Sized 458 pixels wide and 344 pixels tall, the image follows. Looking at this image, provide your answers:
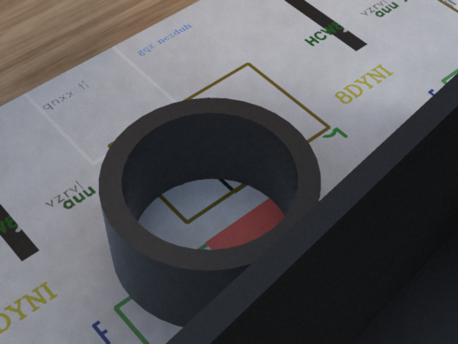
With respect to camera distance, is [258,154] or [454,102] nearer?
[454,102]

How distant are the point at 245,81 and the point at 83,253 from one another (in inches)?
5.48

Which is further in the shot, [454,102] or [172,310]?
[172,310]

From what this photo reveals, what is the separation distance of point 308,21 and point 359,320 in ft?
0.707

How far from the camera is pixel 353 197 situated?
0.829ft

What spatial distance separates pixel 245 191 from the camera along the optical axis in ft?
1.337

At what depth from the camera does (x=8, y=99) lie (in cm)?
44.7

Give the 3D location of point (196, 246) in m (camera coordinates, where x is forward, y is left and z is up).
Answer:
(0.386, 0.015, -0.035)

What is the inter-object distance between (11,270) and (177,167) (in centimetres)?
9.2

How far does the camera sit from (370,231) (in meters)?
0.280

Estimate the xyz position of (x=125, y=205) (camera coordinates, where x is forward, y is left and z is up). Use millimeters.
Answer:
(342, 43, -14)

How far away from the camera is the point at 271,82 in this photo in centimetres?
45.7

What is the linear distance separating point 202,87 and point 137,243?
5.85 inches

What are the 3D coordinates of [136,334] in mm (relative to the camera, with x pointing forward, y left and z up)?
(357, 41, -71)

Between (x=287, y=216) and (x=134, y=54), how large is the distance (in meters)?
0.178

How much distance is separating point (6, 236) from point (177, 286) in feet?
0.341

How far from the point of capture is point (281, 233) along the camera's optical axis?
332 mm

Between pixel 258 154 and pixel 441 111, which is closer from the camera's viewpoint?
pixel 441 111

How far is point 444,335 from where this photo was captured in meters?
0.353

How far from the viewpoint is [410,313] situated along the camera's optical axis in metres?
0.360

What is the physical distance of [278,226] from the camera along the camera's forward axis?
13.18 inches

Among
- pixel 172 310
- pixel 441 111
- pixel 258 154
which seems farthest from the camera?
pixel 258 154

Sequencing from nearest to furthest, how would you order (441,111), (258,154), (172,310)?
(441,111), (172,310), (258,154)
